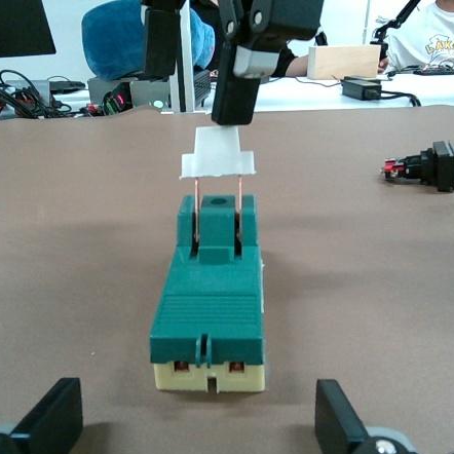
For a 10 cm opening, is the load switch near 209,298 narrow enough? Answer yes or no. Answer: yes
